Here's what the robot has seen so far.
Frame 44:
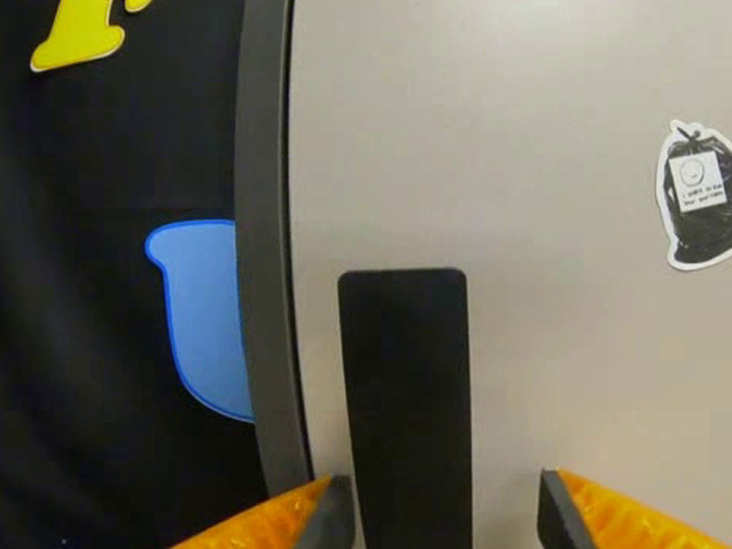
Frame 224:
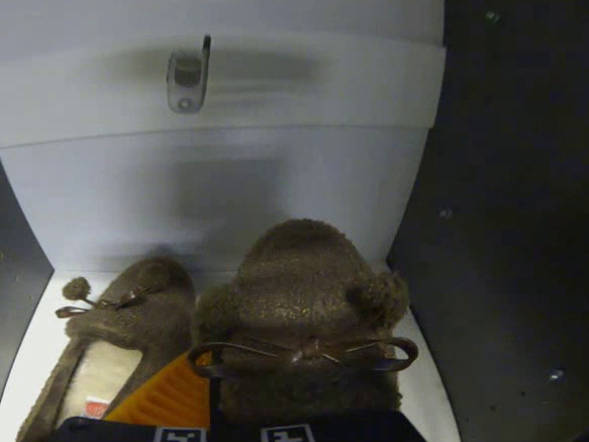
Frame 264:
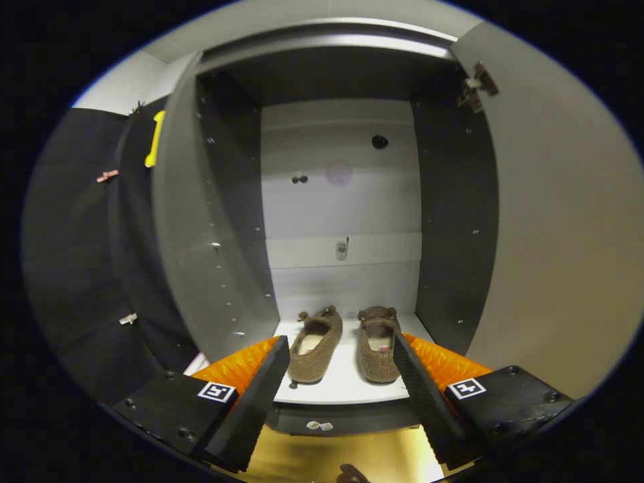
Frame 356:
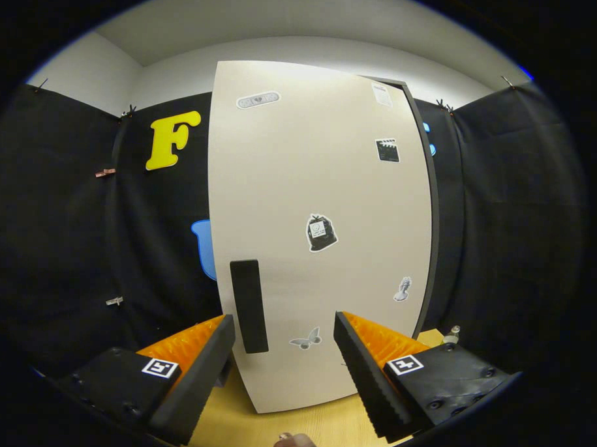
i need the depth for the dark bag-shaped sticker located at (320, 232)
That's 272mm.
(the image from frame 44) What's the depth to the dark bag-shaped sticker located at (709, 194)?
Its depth is about 139mm.
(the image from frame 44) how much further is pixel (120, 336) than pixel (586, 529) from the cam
577mm, approximately.
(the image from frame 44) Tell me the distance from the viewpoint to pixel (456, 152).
Roughly 149mm.
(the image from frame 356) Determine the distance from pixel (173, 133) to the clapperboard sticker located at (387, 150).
Somewhere around 938mm.
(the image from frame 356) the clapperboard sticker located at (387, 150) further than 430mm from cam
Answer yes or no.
No.
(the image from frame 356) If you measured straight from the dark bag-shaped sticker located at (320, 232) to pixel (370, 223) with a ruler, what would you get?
The distance is about 80mm.
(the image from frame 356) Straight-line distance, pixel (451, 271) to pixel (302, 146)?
Around 1170mm, point to point.
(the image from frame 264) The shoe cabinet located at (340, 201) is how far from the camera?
The camera is 453mm from the shoe cabinet located at (340, 201).
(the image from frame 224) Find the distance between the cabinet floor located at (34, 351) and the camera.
Looks like 191mm.
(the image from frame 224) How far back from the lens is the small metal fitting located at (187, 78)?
That's 176mm.
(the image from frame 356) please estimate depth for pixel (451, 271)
Roughly 944mm.
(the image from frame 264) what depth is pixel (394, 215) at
Pixel (394, 215) sits about 446mm away.
